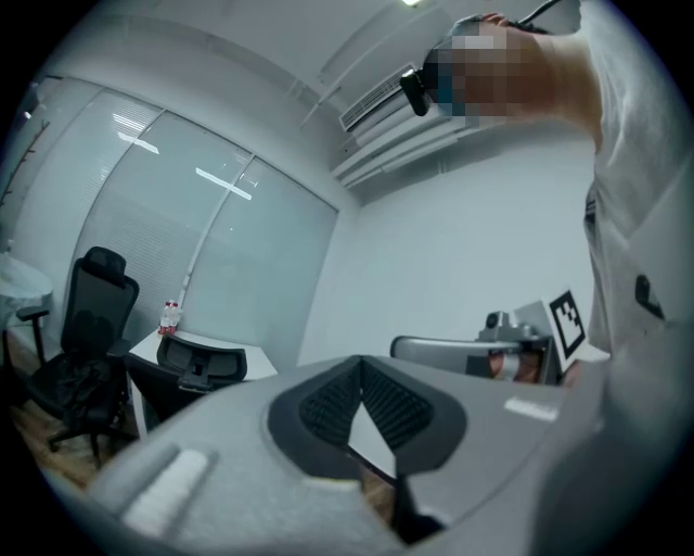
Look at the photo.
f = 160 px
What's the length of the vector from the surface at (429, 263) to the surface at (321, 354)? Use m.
1.175 m
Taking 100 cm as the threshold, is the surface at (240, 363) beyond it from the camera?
no
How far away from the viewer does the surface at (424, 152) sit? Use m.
1.094 m
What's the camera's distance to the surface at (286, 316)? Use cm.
128.8 cm
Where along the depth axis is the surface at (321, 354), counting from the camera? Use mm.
1390 mm
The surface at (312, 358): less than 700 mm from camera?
no
